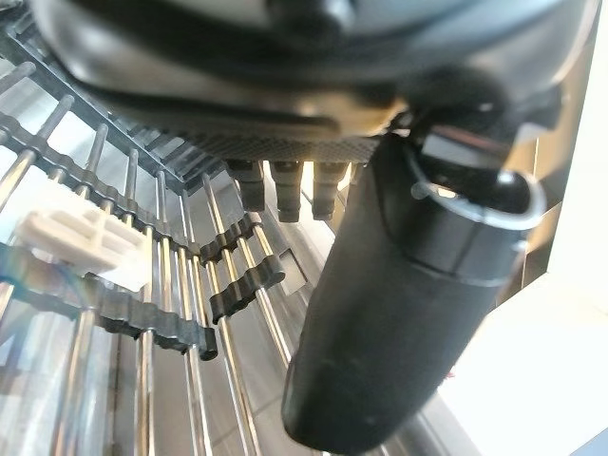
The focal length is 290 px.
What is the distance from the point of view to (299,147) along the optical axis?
70mm

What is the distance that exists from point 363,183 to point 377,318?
29 millimetres

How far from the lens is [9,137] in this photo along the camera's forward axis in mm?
167

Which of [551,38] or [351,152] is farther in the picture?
[351,152]

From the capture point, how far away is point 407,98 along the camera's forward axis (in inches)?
2.02

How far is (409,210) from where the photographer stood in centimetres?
5.0

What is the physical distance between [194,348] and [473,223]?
18.9cm

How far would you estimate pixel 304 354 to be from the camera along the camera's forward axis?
8.1 cm

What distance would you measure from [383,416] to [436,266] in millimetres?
51

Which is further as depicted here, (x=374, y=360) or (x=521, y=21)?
(x=374, y=360)

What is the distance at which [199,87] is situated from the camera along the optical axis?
5.2 cm

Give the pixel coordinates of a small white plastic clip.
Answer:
(80, 237)

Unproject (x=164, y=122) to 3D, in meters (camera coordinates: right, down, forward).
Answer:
(-0.032, -0.025, 0.061)

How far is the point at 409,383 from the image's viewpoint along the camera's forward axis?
70 millimetres

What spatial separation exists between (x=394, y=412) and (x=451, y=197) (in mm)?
60

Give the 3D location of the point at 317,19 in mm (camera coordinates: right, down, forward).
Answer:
(0, -33, 43)

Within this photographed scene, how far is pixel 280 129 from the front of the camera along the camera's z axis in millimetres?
61
